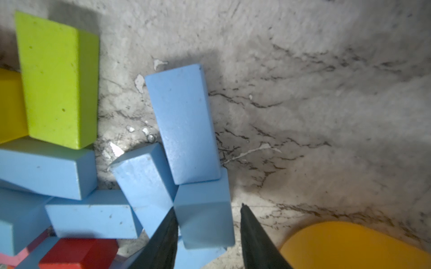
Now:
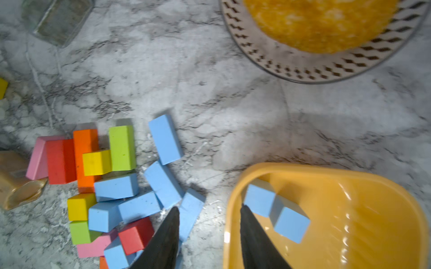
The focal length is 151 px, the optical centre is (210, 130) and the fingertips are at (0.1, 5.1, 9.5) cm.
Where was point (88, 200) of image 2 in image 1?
out of view
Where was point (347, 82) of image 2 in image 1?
out of view
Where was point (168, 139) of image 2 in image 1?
[195, 113]
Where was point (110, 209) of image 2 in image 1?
[25, 208]
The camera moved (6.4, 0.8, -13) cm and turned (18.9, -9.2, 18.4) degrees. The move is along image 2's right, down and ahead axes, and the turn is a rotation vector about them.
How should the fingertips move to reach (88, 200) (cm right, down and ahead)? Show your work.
Same point in image 1: out of view, so can't triangulate
Estimated depth ≈ 21.7 cm
Right of the camera ≈ -17.6 cm
Down from the camera ≈ 9.5 cm
From the fingertips = (right, down, depth) − fingertips = (-17.6, 9.5, 21.7) − (0.1, 5.1, 9.5) = (-17.7, 4.4, 12.2) cm
Between the fingers? no
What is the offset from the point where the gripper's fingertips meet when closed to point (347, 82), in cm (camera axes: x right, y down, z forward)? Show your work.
Same point in image 1: out of view, so can't triangulate
Estimated depth ≈ 18.6 cm
Right of the camera ≈ 17.0 cm
Down from the camera ≈ -5.5 cm
From the fingertips = (right, down, depth) − fingertips = (17.0, -5.5, 18.6) − (0.1, 5.1, 9.5) = (16.9, -10.6, 9.1) cm
Between the fingers? no
